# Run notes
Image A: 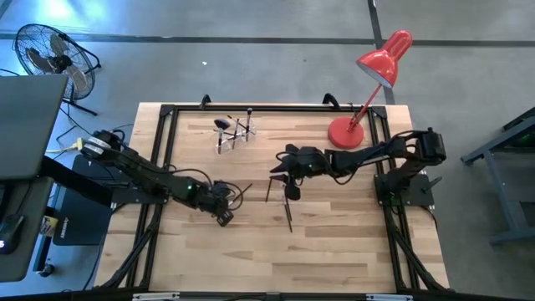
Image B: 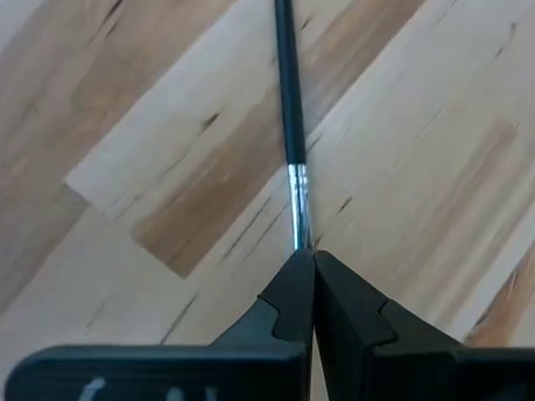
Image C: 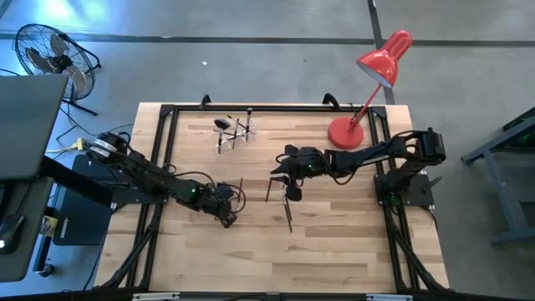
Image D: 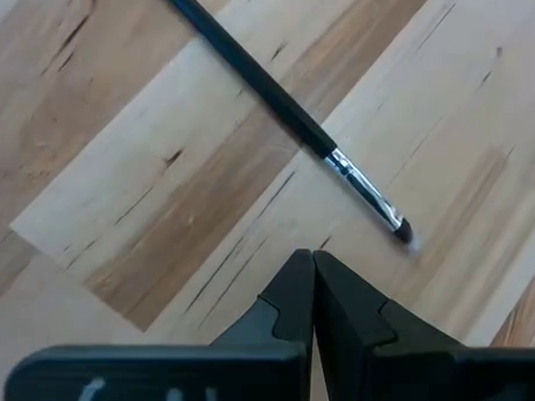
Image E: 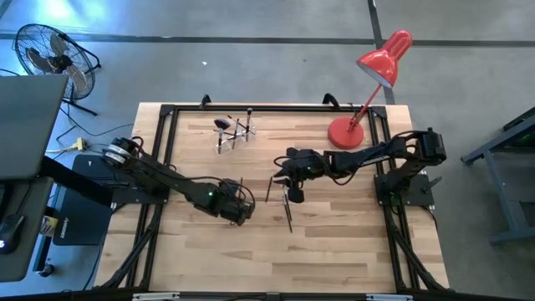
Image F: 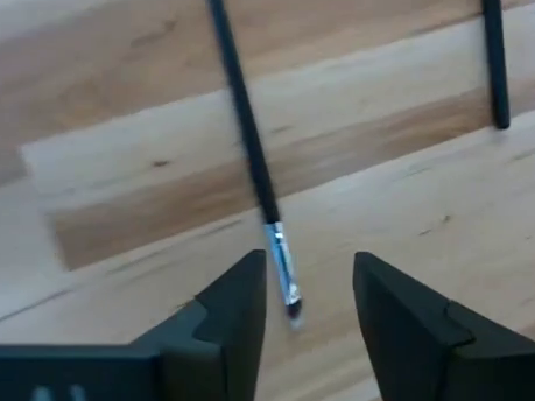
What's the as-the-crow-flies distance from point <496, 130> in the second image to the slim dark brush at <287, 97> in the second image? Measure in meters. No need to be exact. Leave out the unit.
0.08

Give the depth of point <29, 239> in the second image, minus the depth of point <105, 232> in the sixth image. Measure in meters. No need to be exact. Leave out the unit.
-0.03

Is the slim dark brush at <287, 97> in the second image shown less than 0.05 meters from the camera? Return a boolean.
false

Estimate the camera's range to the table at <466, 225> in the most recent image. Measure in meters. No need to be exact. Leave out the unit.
0.16

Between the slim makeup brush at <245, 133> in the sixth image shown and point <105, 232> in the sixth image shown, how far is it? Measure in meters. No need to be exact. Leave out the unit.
0.06

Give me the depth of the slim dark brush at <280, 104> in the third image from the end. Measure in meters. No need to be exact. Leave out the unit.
0.11

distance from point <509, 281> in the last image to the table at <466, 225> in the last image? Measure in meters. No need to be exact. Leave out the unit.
0.03

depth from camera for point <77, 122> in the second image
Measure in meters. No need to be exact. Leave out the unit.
0.11

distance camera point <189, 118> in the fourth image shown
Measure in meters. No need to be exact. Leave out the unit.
0.10

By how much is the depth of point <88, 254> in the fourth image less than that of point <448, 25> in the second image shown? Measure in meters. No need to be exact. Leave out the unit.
0.03

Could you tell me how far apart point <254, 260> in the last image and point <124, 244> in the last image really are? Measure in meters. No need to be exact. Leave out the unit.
0.06

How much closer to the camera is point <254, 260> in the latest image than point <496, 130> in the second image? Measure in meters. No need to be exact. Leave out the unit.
0.03

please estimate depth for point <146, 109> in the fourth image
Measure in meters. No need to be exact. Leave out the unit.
0.10

